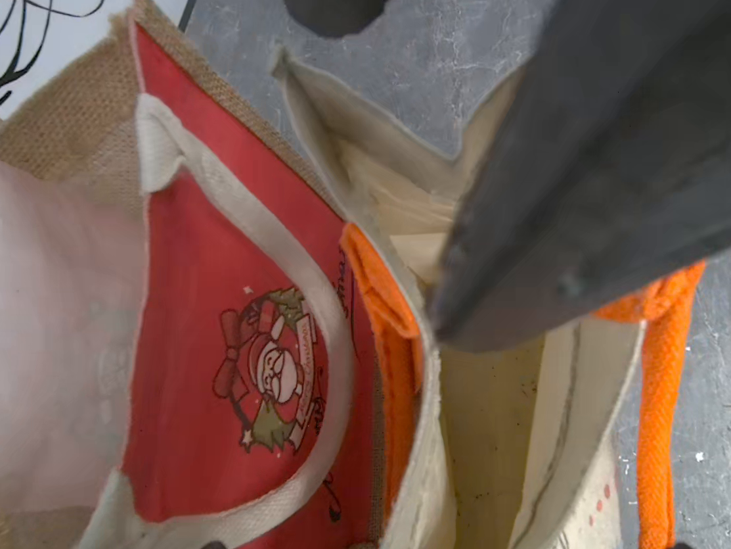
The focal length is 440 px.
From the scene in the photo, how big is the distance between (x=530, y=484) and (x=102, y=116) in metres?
0.235

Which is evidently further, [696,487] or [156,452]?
[696,487]

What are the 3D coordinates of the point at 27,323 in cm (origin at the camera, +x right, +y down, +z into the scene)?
(-18.5, 2.7, 28.7)

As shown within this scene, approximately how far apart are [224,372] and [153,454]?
0.068 m

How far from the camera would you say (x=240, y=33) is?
56.2cm

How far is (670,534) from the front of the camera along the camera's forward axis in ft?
0.453

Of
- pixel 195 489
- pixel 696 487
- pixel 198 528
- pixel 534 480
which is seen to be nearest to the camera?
pixel 534 480

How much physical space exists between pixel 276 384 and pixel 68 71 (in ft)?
0.562

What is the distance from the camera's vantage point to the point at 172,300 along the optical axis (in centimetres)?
19.9

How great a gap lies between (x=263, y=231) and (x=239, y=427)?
100mm

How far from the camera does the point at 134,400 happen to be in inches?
6.51

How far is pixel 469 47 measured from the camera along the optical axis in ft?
1.430

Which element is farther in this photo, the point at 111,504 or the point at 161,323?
the point at 161,323

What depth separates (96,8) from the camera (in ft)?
1.824

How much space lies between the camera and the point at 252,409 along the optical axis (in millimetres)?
262

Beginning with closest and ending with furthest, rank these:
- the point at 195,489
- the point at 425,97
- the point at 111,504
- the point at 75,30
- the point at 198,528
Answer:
the point at 111,504
the point at 198,528
the point at 195,489
the point at 425,97
the point at 75,30

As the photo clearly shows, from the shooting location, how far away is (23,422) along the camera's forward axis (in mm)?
276

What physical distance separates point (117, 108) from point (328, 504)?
244mm

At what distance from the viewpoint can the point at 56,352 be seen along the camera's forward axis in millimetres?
297

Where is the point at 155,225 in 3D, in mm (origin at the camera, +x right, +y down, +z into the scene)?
(-75, -16, 184)

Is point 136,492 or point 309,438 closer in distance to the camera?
point 136,492

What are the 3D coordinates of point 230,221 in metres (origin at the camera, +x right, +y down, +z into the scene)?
(-0.065, -0.024, 0.241)

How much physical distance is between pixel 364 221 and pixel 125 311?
10.29 inches
